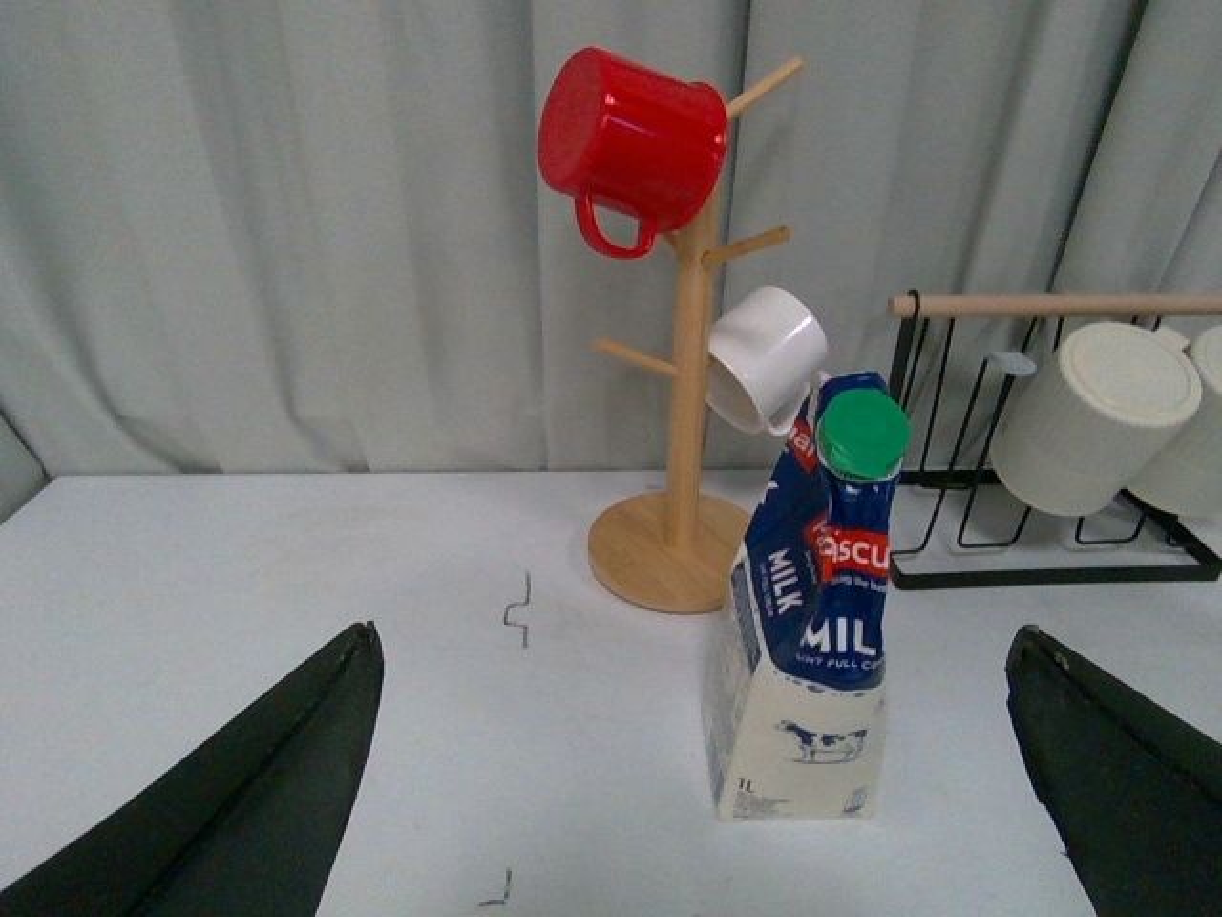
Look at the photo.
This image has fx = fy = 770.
Please work out how wide the ribbed cream mug at (1098, 392) is.
1) 0.076 meters 2) 0.111 meters
1

How far is the red mug at (631, 130) from me, looking through this camera?
1) 0.627 meters 2) 0.333 meters 3) 0.094 meters 4) 0.177 meters
2

What's the depth of the small white mug at (768, 352) in this frame?
1) 0.444 meters 2) 0.177 meters 3) 0.111 meters 4) 0.280 meters
1

Tell me how far into the scene the grey curtain at (289, 230) sits, measured from the camera.
1) 0.492 meters 2) 1.983 meters 3) 0.988 meters
1

Now determine: the milk carton at (806, 633) or the ribbed cream mug at (1098, 392), which is farther from the camera?
1) the milk carton 2) the ribbed cream mug
2

